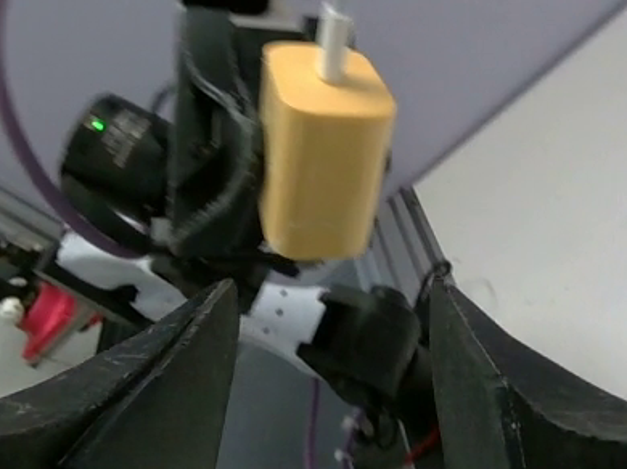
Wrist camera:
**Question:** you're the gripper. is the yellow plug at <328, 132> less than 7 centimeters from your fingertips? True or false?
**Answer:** true

